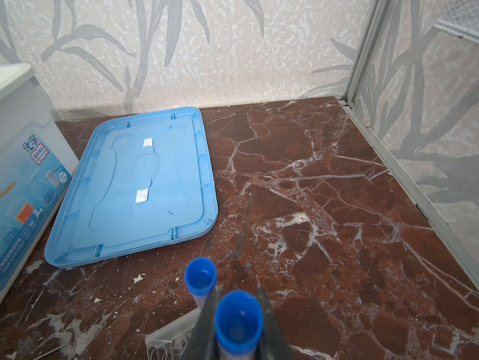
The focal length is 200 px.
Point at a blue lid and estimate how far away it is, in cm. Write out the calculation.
Position in the image: (139, 203)
Edges: (64, 198), (211, 169)
Apparent span = sqrt((211 - 64)^2 + (198 - 169)^2) = 150 px
True span: about 24.9 cm
Distance from the camera = focal length * true span / apparent span = 200 * 24.9 / 150 = 33.2 cm
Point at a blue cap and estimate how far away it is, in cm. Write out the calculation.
Position in the image: (201, 269)
Edges: (184, 277), (216, 277)
Apparent span = 216 - 184 = 32 px
True span: about 1.6 cm
Distance from the camera = focal length * true span / apparent span = 200 * 1.6 / 32 = 10.0 cm
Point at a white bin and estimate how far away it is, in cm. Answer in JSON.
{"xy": [15, 158], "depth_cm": 26.9}
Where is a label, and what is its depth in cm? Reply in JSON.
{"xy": [5, 203], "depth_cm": 25.6}
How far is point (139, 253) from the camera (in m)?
0.286
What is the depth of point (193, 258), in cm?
27.6
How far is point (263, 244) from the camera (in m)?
0.282
